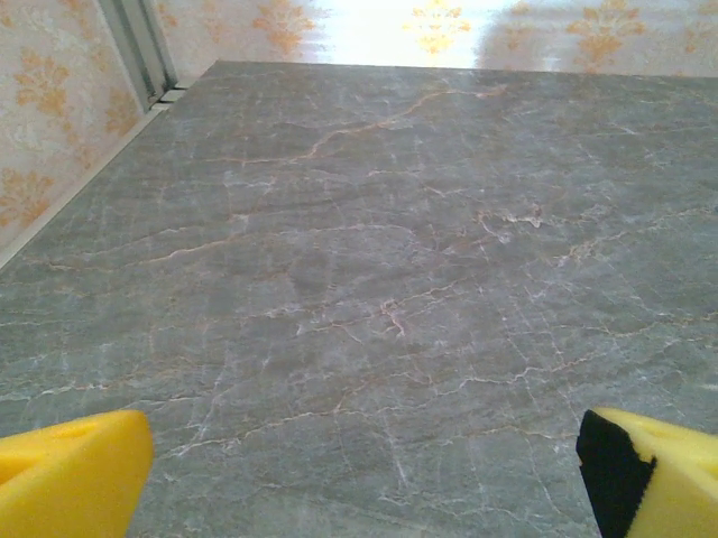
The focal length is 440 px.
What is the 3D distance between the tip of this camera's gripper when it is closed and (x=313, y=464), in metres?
0.087

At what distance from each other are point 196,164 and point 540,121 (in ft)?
0.855

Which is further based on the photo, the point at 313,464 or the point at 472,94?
the point at 472,94

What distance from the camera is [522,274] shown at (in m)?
0.230

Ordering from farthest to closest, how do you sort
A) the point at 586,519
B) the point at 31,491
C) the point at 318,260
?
the point at 318,260 > the point at 586,519 > the point at 31,491

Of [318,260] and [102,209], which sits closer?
[318,260]

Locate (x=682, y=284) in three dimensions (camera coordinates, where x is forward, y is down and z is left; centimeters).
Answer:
(22.1, 0.7, -16.6)

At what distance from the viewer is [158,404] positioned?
0.189 m

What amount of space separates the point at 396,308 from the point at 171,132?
0.253m

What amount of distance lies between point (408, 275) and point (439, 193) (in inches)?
2.93

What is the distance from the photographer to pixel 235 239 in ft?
0.856

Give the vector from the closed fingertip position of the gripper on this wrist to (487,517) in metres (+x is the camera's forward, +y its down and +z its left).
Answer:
(0.059, 0.052, -0.046)

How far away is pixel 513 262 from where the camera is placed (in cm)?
23.6

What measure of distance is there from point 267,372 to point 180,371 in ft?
0.133

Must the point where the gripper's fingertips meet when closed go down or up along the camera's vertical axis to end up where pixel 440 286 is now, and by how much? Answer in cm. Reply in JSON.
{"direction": "up", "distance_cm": 2.6}

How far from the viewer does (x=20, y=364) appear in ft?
0.680

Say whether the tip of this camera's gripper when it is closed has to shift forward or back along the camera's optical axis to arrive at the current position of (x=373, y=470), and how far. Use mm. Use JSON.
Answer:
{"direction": "forward", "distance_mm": 72}

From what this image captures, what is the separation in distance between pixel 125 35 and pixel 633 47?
0.466 m

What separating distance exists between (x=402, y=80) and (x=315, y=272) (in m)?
0.248

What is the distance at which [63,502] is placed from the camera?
0.071 metres

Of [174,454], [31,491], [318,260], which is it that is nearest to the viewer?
[31,491]

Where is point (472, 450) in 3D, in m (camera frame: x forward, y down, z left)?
(0.169, 0.069, -0.046)

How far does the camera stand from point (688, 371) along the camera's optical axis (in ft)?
0.614

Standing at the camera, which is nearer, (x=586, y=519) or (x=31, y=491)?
(x=31, y=491)

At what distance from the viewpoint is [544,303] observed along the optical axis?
0.216 meters

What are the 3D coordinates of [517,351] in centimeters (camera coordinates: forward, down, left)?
(19.8, 3.7, -7.4)

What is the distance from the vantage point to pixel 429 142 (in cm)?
32.5
